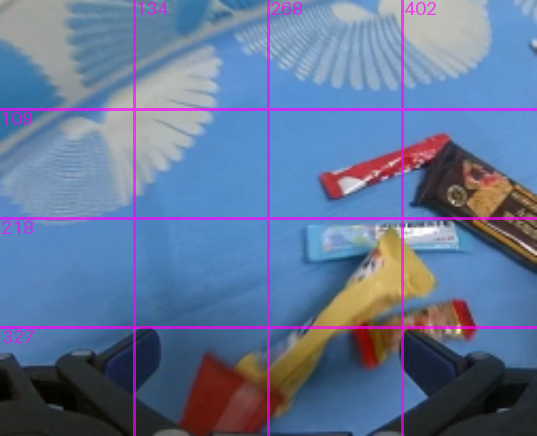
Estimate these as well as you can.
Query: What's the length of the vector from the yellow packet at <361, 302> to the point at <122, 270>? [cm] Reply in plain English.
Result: The distance is about 17.0 centimeters.
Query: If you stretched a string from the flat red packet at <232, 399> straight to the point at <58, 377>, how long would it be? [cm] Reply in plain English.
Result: They're about 12.5 centimeters apart.
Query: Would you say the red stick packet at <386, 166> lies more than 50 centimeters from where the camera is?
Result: no
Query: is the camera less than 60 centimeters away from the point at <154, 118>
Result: yes
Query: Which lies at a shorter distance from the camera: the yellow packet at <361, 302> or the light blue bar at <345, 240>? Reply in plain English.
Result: The yellow packet is the nearer one.
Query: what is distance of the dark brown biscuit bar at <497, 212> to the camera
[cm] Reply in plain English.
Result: It's about 19.4 centimeters away.
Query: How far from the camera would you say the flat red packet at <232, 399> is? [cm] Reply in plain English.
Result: Estimated at 18.5 centimeters.
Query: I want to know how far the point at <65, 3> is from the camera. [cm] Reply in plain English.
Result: Its depth is about 24.3 centimeters.
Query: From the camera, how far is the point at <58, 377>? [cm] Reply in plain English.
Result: 8.1 centimeters or so.
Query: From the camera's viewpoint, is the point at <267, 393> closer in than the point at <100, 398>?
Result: no
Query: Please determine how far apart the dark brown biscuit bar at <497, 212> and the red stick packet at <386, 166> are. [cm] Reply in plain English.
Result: It comes to 8.1 centimeters.
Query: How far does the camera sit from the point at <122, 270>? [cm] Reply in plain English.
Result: 24.9 centimeters or so.
